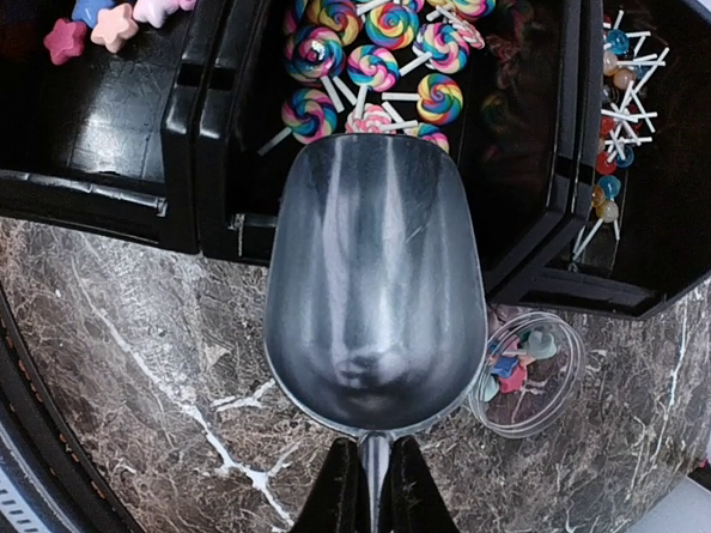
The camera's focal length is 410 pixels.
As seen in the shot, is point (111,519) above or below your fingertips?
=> Below.
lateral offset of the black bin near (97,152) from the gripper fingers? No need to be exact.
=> Left by 13 centimeters.
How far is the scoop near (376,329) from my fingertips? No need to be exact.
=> 3 centimeters.
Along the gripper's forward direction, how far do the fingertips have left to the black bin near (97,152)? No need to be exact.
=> 11 centimeters.
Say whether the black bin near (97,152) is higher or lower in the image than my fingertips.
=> Higher.
